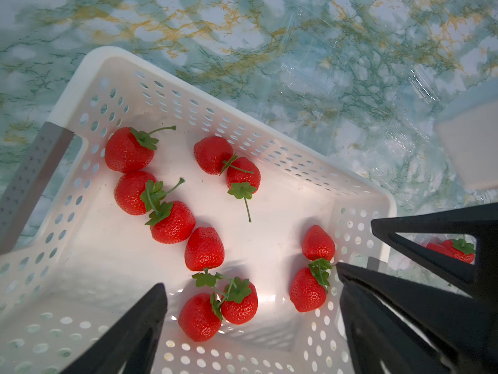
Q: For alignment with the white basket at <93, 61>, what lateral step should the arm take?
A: 11.2 cm left
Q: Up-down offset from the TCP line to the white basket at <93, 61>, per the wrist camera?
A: 8.9 cm up
